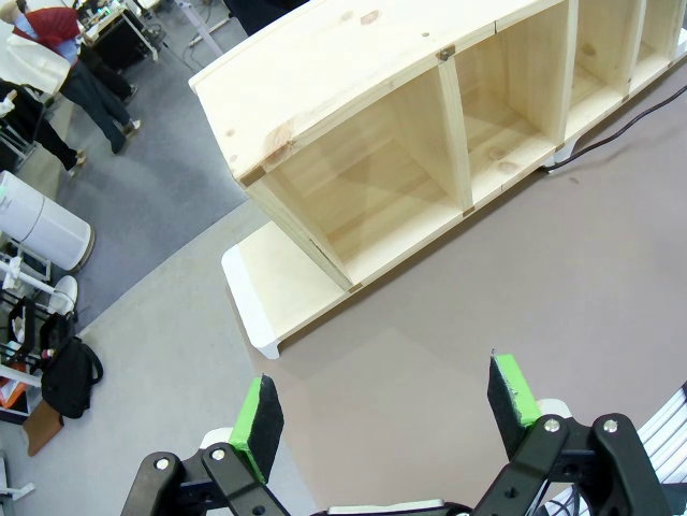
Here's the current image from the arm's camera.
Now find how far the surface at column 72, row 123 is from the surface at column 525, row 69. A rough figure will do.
3.6 metres
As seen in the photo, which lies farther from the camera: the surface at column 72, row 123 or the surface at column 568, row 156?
The surface at column 72, row 123
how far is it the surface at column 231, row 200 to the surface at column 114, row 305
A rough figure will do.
0.7 metres
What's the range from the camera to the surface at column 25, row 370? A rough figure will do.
1.6 metres
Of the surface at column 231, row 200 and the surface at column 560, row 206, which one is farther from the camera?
The surface at column 231, row 200
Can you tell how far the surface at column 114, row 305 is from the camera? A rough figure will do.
1.6 metres
